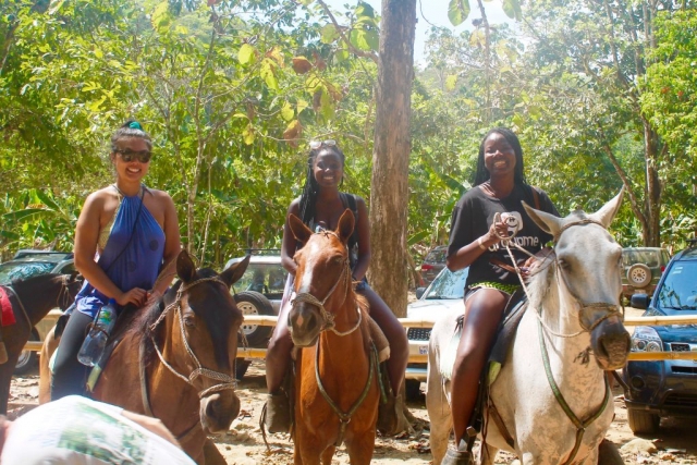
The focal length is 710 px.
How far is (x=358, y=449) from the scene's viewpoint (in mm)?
4734

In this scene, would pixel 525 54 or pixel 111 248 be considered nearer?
pixel 111 248

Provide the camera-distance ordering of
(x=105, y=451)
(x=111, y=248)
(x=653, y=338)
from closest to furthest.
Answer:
(x=105, y=451), (x=111, y=248), (x=653, y=338)

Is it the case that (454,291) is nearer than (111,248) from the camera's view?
No

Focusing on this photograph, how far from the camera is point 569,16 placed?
26.7 metres

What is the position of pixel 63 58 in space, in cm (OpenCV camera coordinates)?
(-527, -323, 1311)

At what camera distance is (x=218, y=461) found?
14.7 feet

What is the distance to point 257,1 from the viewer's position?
11.6 m

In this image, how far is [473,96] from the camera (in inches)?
1438

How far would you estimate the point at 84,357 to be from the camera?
4.09 metres

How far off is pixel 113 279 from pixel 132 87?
745 cm

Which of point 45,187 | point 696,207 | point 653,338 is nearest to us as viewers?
point 653,338

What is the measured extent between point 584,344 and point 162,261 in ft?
9.05

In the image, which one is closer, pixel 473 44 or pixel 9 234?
pixel 473 44

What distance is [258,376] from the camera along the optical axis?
11859 millimetres

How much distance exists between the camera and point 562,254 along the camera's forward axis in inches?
152

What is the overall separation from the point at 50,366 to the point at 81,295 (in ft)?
1.58

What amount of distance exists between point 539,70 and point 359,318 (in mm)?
23603

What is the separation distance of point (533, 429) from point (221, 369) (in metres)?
1.84

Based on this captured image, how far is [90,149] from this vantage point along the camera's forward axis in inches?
633

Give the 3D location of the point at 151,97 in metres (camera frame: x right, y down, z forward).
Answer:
(-3.11, -2.14, 11.20)

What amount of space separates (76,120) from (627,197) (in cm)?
2145

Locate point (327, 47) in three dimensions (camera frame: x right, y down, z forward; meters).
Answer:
(-0.32, -2.81, 10.74)
